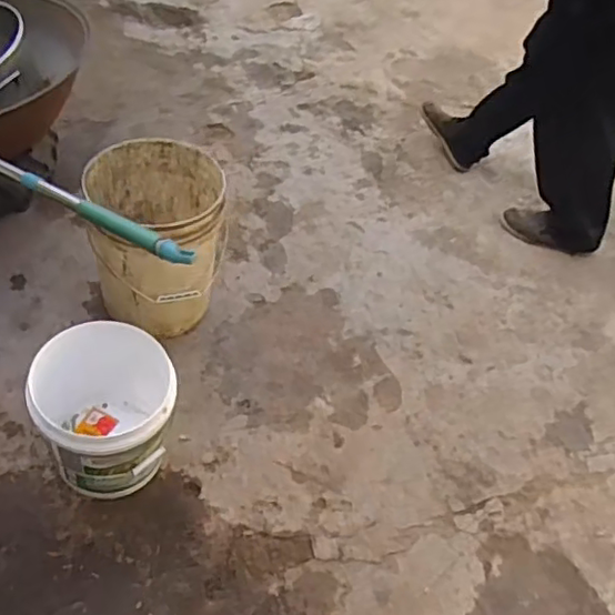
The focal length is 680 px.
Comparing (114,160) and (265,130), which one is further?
(265,130)

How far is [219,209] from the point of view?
1431mm

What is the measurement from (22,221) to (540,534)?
146.2 cm

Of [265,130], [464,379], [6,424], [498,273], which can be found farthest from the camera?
[265,130]

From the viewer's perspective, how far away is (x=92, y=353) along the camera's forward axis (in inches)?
54.74

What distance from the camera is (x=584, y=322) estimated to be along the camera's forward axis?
1.858 meters

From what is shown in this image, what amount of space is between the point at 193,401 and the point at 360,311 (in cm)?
50.8

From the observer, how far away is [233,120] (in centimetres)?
223.2

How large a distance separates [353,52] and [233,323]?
1.480 m

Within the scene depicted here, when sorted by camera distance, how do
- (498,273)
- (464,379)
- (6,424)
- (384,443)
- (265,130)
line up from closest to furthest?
(6,424) → (384,443) → (464,379) → (498,273) → (265,130)

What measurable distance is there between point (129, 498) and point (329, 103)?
1603 mm

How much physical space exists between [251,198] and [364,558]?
3.594 feet

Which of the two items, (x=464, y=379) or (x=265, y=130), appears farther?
(x=265, y=130)

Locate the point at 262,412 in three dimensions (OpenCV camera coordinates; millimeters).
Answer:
(-103, 231, 1494)

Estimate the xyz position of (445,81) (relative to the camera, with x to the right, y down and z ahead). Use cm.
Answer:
(51.2, -85.8, 265.1)

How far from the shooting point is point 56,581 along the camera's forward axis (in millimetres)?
1182

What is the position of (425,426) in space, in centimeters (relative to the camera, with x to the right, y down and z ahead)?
(25.6, 26.4, 154.1)

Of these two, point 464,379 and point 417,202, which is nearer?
point 464,379

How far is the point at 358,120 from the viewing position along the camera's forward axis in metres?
2.355

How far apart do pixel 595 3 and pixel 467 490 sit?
1061mm

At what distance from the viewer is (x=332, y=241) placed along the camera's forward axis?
1.928m

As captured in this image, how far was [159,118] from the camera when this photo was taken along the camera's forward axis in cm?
215.4

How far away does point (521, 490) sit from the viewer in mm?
1482
